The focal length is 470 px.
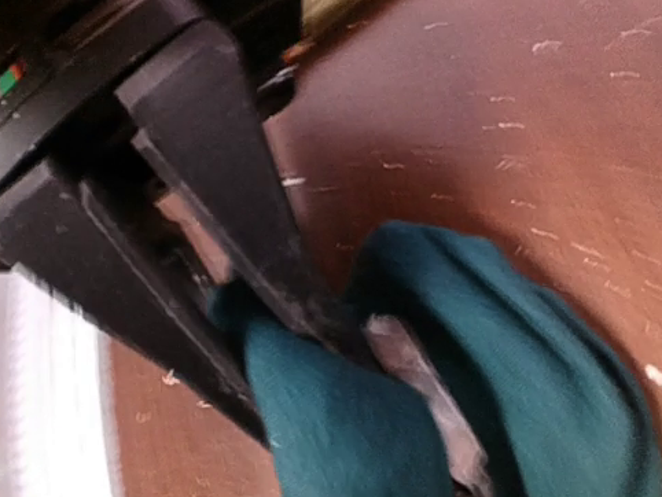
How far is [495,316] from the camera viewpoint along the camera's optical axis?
97mm

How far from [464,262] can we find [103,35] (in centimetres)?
8.9

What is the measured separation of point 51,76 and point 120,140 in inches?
0.70

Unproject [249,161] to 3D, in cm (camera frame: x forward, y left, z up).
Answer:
(7.4, 1.3, 1.4)

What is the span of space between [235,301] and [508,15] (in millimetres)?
117

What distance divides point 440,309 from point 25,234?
0.284 feet

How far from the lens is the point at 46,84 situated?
0.220ft

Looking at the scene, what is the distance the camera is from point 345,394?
7.7 centimetres

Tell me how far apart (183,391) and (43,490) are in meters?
0.155

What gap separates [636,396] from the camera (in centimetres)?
7.9

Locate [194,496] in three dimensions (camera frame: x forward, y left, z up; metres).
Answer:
(0.145, 0.050, -0.087)

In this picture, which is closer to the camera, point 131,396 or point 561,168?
point 561,168

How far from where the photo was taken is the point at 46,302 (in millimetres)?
270

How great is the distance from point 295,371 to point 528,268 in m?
0.061

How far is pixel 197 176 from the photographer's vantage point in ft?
0.234

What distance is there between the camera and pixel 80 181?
7.0cm

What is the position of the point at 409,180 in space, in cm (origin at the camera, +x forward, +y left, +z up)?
(13.1, -2.2, 1.9)

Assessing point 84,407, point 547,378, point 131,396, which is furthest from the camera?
point 84,407

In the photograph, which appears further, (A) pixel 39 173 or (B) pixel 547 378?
(B) pixel 547 378

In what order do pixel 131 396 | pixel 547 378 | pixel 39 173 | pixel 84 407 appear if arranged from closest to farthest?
1. pixel 39 173
2. pixel 547 378
3. pixel 131 396
4. pixel 84 407

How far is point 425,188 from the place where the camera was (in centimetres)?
12.7

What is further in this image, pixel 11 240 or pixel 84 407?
pixel 84 407

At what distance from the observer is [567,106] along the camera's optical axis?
0.108 metres
